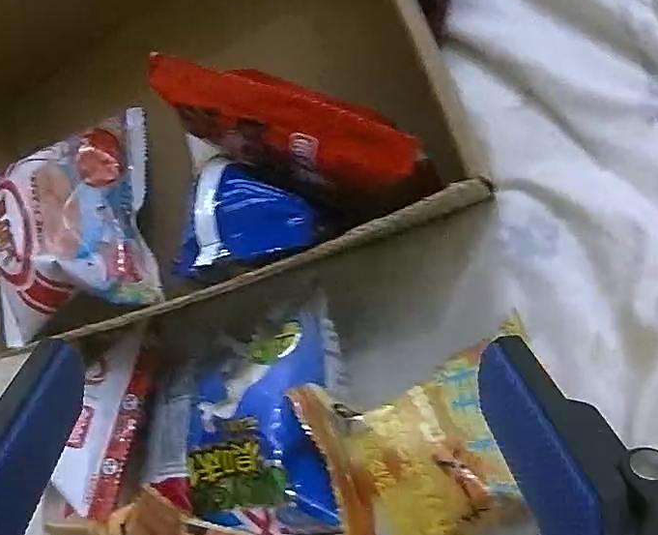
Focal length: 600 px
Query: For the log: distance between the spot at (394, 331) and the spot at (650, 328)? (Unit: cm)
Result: roughly 11.0 centimeters
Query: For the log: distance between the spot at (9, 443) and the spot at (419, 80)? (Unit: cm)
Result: roughly 24.6 centimeters
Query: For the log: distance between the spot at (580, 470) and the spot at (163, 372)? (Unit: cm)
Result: roughly 24.5 centimeters
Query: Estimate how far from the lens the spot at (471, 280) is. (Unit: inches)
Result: roughly 9.9 inches
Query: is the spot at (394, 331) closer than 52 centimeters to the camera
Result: yes
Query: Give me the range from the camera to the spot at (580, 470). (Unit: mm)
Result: roughly 77 millimeters
